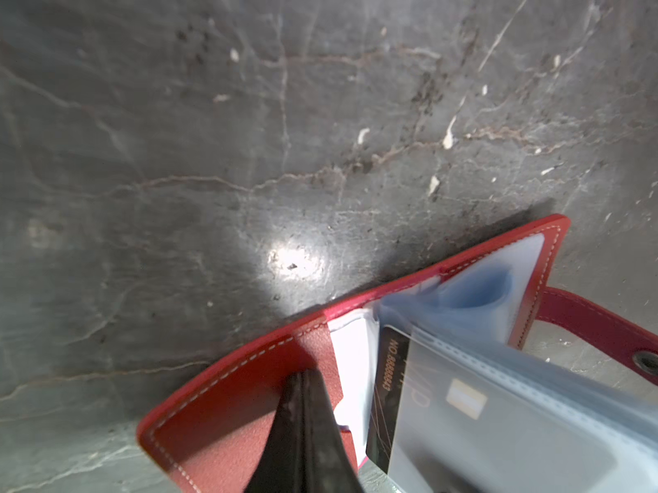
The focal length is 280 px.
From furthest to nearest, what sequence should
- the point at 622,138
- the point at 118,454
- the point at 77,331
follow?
the point at 622,138 → the point at 118,454 → the point at 77,331

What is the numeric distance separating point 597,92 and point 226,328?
0.463ft

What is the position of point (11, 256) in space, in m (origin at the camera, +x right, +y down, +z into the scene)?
(-0.061, 0.002, 0.048)

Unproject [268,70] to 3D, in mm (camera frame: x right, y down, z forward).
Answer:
(-12, -33, 53)

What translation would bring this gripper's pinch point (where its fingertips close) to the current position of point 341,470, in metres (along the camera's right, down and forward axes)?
(0.012, -0.002, -0.034)

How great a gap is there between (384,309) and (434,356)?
0.060 ft

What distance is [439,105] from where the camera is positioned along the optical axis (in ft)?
0.245

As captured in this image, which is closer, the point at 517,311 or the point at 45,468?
the point at 45,468

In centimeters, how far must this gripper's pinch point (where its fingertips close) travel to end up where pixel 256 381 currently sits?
1.9

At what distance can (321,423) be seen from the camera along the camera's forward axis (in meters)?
0.072

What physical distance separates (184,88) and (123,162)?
0.018 meters

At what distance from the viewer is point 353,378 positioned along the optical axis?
0.349 feet

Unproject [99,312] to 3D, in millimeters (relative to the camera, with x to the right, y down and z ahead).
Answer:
(-53, 14, 60)

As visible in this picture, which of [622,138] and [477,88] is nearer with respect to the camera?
[477,88]

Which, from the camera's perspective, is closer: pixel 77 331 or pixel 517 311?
pixel 77 331

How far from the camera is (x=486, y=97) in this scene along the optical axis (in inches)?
3.17

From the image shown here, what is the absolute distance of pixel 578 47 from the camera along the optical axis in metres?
0.087

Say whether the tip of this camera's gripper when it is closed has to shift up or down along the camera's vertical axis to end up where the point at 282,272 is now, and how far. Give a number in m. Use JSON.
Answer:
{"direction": "up", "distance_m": 0.040}

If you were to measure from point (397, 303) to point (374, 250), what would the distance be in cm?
1.8

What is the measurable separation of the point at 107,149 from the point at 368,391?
0.110 meters

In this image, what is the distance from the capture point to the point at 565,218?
115mm

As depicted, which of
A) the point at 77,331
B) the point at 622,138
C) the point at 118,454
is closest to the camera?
the point at 77,331

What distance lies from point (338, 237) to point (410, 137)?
0.032 meters

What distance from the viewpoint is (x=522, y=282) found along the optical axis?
11.8 centimetres

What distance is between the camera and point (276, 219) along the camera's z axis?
0.068 metres

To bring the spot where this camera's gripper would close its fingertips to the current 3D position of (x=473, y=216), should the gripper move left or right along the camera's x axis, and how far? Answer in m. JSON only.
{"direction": "right", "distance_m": 0.060}

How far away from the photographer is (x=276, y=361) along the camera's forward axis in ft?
0.277
